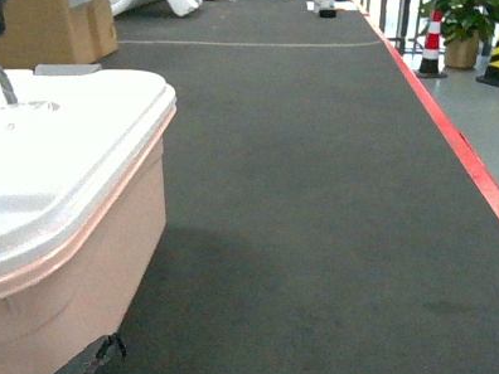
1. need to line the fingers up with the box at (5, 301), which way, left or right?
left
2. Forward distance along the tool axis, fingertips to the box at (5, 301) (inches)?
4.8 inches
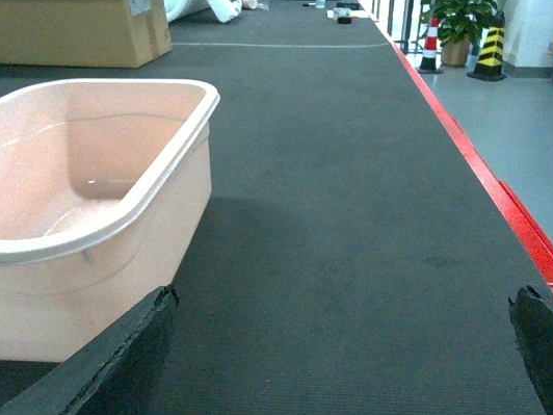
3. need to line the fingers up with the box at (68, 279), which way, left or right?
left
4. Forward distance along the tool axis, fingertips to the box at (68, 279) (inches)?
4.8 inches
